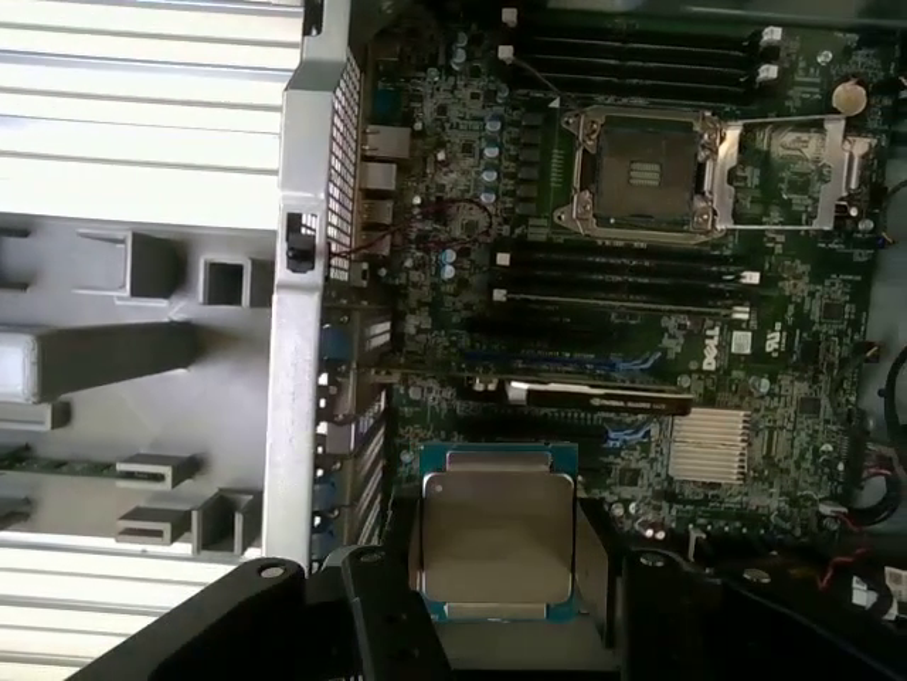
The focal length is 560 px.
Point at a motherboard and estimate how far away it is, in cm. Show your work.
Position in the image: (625, 237)
Edge pixels: (364, 256), (869, 293)
Size in the image = √((869 − 364)² + (293 − 256)²) = 506 px
Real size ≈ 30.4 cm
Depth = focal length × real size / size in the image = 560 × 30.4 / 506 = 33.6 cm
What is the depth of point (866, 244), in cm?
33.3
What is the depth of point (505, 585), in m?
0.160
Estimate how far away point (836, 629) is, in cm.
9.0
